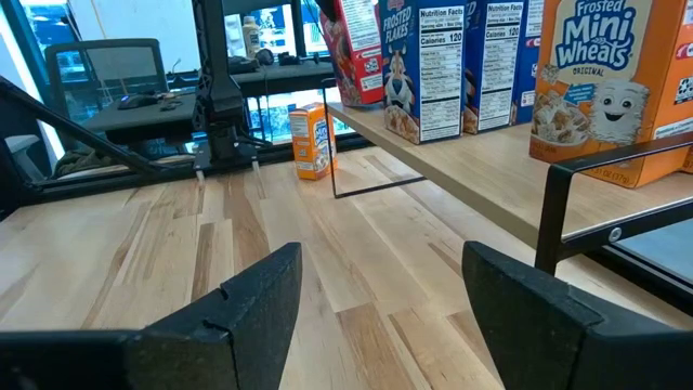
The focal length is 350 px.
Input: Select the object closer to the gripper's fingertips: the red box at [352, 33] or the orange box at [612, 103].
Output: The orange box.
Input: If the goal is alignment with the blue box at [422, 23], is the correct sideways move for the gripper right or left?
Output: Right.
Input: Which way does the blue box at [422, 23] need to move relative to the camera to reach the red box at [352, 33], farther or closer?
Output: Farther.
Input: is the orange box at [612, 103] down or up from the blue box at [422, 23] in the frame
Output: Down.
